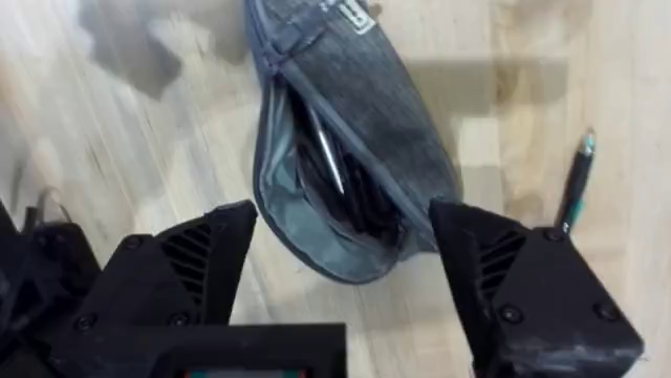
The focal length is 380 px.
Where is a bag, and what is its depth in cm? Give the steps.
Pixel: (343, 104)
Edge pixels: (257, 144), (437, 134)
Size in the image = √((437 - 257)² + (144 - 134)²) = 180 px
Physical size ≈ 10.6 cm
Distance from the camera = focal length · physical size / size in the image = 380 · 10.6 / 180 = 22.4 cm
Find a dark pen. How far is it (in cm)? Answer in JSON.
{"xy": [579, 174], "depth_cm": 28.5}
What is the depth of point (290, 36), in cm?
19.4
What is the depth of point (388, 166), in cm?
22.4
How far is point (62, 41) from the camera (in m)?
0.303
